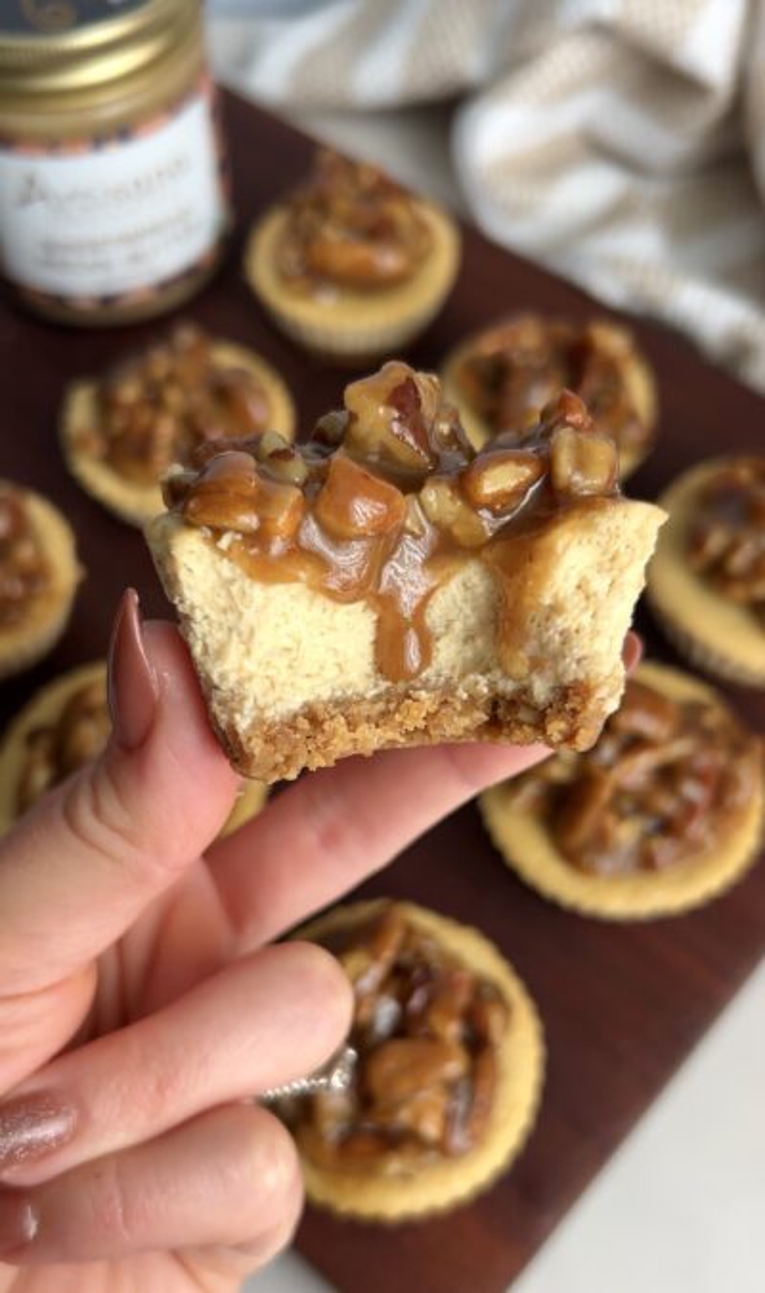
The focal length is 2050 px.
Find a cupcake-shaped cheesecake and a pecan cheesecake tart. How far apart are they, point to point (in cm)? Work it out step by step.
Cupcake-shaped cheesecake: at (421, 1066), depth ≈ 30.7 cm
Pecan cheesecake tart: at (404, 580), depth ≈ 24.2 cm
Gap in the image plane ≈ 7.1 cm
Depth gap = 30.7 − 24.2 = 6.5 cm
Total distance = √(gap in the image plane² + depth gap²) = √(7.1² + 6.5²) = 9.6 cm
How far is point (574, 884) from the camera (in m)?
0.340
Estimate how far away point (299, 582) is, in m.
0.237
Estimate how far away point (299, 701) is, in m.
0.247
